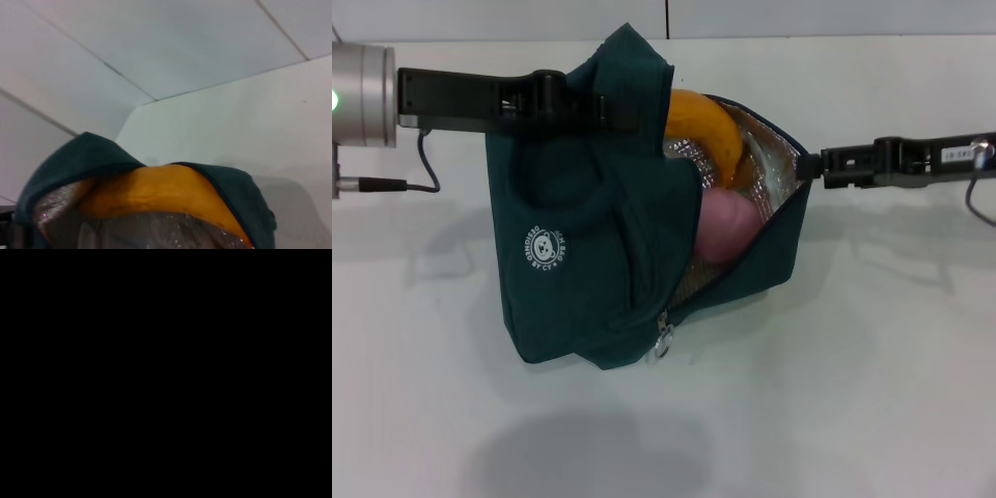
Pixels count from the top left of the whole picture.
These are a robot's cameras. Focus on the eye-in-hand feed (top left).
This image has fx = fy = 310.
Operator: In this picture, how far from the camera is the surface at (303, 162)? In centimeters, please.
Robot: 34.0
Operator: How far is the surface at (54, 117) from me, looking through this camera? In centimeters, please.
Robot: 117.6
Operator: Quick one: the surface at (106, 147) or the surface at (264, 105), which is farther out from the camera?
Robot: surface at (264, 105)
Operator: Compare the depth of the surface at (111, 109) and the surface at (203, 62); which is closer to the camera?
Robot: surface at (203, 62)
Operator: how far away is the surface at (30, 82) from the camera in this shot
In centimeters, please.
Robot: 88.8
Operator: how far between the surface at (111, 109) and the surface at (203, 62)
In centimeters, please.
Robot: 41.4
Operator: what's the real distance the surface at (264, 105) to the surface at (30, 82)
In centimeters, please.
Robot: 69.7
